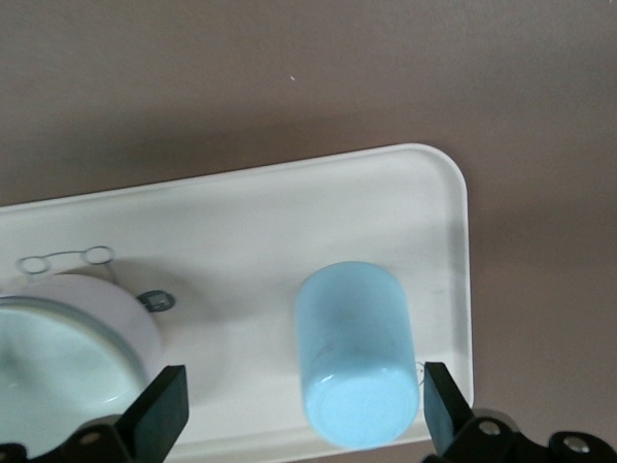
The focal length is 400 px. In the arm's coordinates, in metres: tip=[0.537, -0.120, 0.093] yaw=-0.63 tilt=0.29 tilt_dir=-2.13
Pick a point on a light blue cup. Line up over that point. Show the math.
Light blue cup: at (355, 349)
Going straight down, the gripper lands at: (312, 264)
Error right in the picture ≈ 0.022 m
Error up in the picture ≈ -0.008 m
Picture right, in the arm's axes = (cos(yaw), sin(yaw)) = (cos(-0.63), sin(-0.63)) = (0.808, -0.589)
Picture up, in the arm's axes = (-sin(yaw), cos(yaw)) = (0.589, 0.808)
Move = error right * picture right + error up * picture up = 0.022 * (0.808, -0.589) + (-0.008) * (0.589, 0.808) = (0.013, -0.019) m
Target = tip + move = (0.537, -0.120) + (0.013, -0.019) = (0.550, -0.139) m
Length of the move = sqrt(0.013^2 + (-0.019)^2) = 0.023 m
Lined up already (within 0.02 m)? 0.023 >= 0.02, so no
